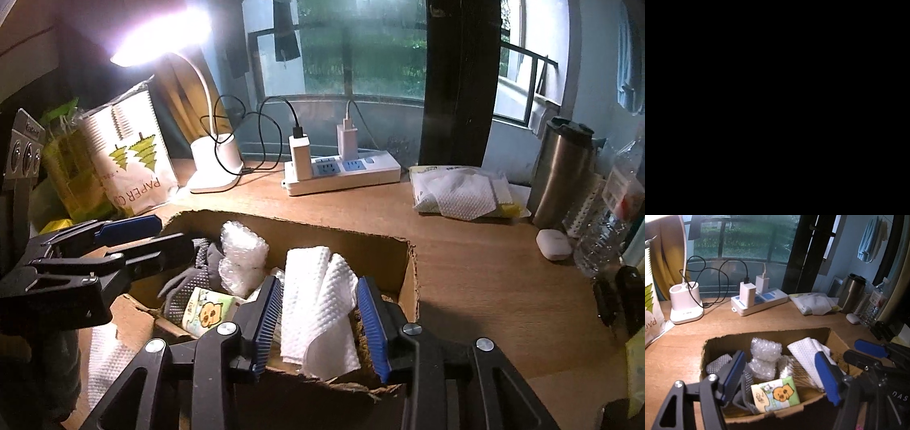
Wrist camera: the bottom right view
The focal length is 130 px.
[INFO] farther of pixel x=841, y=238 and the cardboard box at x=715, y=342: pixel x=841, y=238
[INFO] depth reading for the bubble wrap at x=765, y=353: 19.4cm
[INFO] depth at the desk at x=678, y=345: 21.3cm
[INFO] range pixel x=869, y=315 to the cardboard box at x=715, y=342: 52.8cm
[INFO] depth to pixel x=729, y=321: 31.6cm
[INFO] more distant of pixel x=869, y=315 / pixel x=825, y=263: pixel x=825, y=263
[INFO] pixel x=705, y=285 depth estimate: 40.5cm
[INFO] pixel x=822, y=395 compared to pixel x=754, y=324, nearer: pixel x=822, y=395
